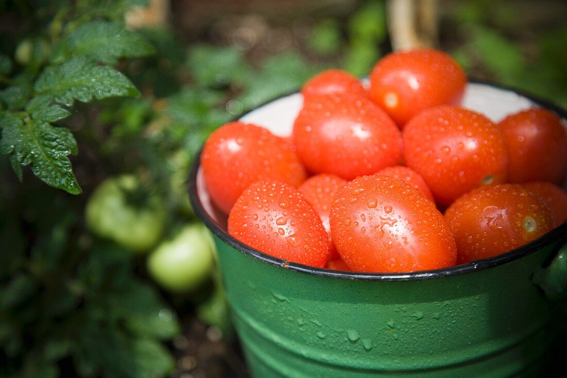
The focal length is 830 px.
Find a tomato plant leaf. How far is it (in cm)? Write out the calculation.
Position in the image: (83, 82)
Edge pixels: (37, 80), (135, 87)
Size in the image = sqrt((135 - 37)^2 + (87 - 80)^2) = 98 px
Real size ≈ 5.0 cm
Depth = focal length * real size / size in the image = 830 * 5.0 / 98 = 42.3 cm
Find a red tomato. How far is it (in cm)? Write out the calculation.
Position in the image: (389, 228)
Edge pixels: (333, 205), (455, 253)
Size in the image = sqrt((455 - 333)^2 + (253 - 205)^2) = 131 px
Real size ≈ 6.1 cm
Depth = focal length * real size / size in the image = 830 * 6.1 / 131 = 38.6 cm
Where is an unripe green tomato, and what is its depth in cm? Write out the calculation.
Position in the image: (126, 213)
Edge pixels: (92, 193), (161, 235)
Size in the image = sqrt((161 - 92)^2 + (235 - 193)^2) = 81 px
Real size ≈ 5.9 cm
Depth = focal length * real size / size in the image = 830 * 5.9 / 81 = 60.5 cm
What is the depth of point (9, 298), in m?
0.54
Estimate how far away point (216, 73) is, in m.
0.66
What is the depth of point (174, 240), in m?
0.61
